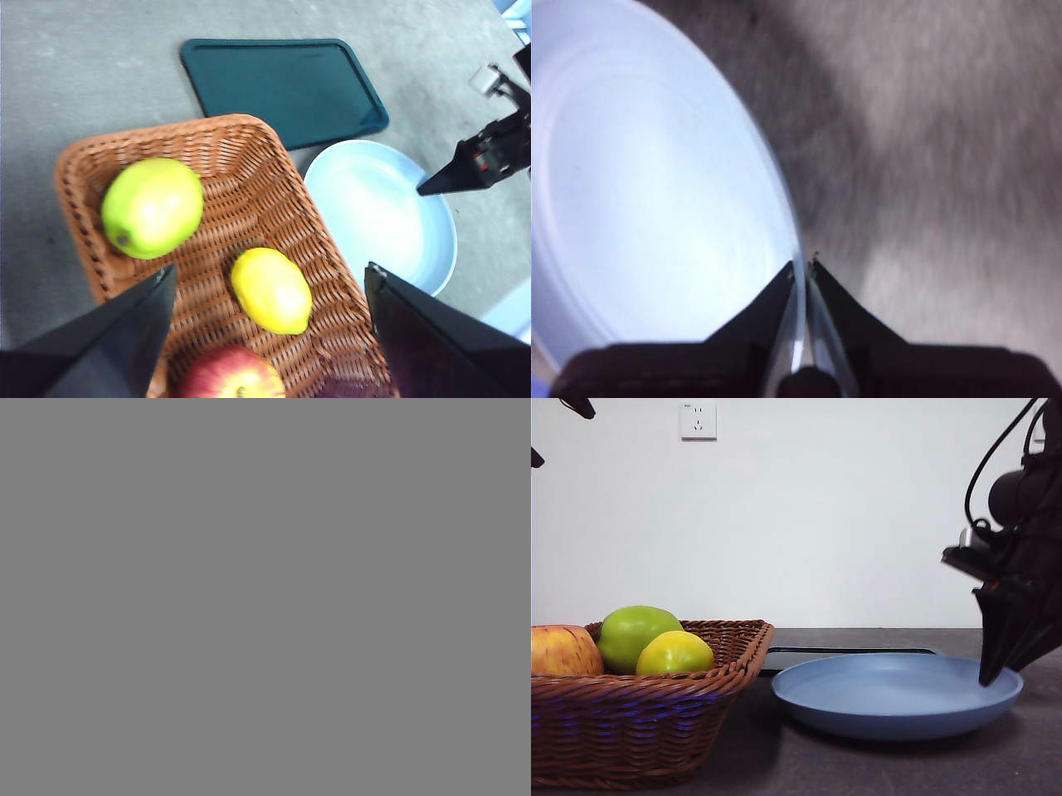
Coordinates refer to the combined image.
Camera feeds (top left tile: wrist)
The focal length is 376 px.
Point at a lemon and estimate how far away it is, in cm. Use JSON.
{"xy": [271, 289], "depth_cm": 30.0}
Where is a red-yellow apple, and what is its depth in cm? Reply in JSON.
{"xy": [232, 373], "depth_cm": 27.1}
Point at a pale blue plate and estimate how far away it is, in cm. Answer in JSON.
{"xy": [373, 206], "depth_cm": 46.8}
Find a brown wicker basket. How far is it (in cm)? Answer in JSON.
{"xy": [248, 157], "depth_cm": 38.6}
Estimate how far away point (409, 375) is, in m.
0.101
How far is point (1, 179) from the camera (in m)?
0.318
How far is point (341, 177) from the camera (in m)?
0.467
